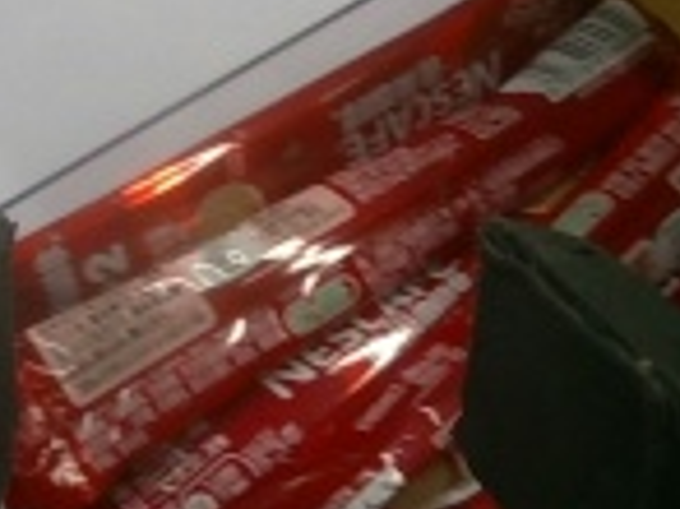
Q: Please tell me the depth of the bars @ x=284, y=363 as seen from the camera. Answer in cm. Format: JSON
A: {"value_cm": 16}
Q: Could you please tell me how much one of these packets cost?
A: Sorry, the photo can't show that.
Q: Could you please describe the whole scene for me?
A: Several shiny red packets with pale printing lie close together at a slant, and some of them show the word NESCAFE. Dark gripper fingers reach in at the edges of the picture, and a plain pale surface fills the upper left corner. The image is rather blurry, with bright glints on the wrappers.
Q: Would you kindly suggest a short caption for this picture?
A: Shiny red packets near a dark gripper
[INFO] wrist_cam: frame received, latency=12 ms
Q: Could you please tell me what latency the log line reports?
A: The log line reports a latency of 12 ms.
